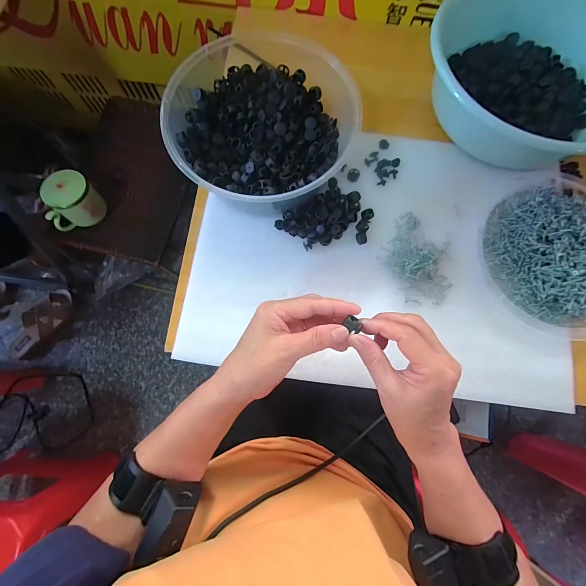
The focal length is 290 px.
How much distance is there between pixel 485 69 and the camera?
0.449 m

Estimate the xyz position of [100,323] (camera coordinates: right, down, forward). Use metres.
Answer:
(-0.662, 0.104, 0.991)

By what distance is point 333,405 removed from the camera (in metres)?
0.422

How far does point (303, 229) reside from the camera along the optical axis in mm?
421

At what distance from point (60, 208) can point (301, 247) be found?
51.2 centimetres

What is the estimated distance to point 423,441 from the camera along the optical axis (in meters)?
0.257

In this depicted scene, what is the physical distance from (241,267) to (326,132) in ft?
0.765

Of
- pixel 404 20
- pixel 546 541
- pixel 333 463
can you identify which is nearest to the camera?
pixel 333 463

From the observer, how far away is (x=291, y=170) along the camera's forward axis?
1.244 feet

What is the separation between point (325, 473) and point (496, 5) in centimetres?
68.8

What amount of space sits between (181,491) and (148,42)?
84.2 cm

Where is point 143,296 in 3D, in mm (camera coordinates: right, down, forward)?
(-511, 12, 985)

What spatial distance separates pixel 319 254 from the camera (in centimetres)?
41.9

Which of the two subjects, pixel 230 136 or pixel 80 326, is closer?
pixel 230 136

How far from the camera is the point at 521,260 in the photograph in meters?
0.404

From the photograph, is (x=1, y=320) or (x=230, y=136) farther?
(x=1, y=320)

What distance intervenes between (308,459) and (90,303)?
38.70 inches

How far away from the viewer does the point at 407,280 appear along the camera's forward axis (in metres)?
0.411

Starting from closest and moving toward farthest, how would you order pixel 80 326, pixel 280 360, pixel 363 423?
pixel 280 360 < pixel 363 423 < pixel 80 326

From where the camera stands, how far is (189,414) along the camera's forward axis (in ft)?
0.874

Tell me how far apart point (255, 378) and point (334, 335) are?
80 millimetres

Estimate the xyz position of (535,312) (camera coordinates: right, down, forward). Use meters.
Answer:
(0.333, 0.027, 0.395)
